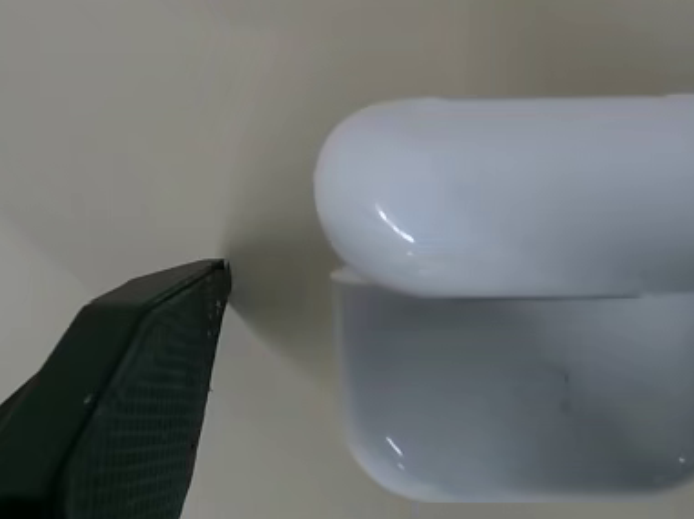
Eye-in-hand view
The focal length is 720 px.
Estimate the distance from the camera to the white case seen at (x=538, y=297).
7.8 centimetres.
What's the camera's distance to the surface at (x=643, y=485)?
8.4 centimetres.
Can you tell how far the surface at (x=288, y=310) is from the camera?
10.4 centimetres.
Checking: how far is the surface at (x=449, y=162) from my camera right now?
7.1 centimetres.
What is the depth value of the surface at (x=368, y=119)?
7.6 centimetres.
